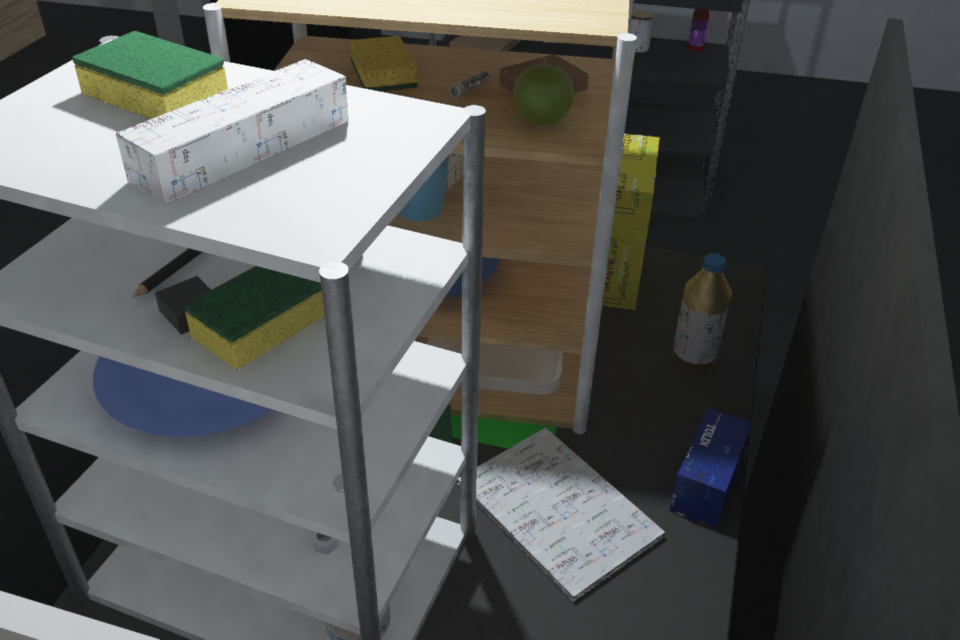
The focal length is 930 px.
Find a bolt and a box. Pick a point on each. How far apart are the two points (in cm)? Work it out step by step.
Bolt: at (467, 84), depth ≈ 113.9 cm
Box: at (710, 467), depth ≈ 115.4 cm
Difference across the image ≈ 56.1 cm
Depth difference = 115.4 − 113.9 = 1.5 cm
Total distance = √(difference across the image² + depth difference²) = √(56.1² + 1.5²) = 56.1 cm
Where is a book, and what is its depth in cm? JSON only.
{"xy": [562, 513], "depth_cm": 116.8}
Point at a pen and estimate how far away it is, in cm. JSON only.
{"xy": [166, 271], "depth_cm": 82.7}
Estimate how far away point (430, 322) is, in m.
1.24
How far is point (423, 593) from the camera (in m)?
1.07
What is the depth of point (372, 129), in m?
0.76
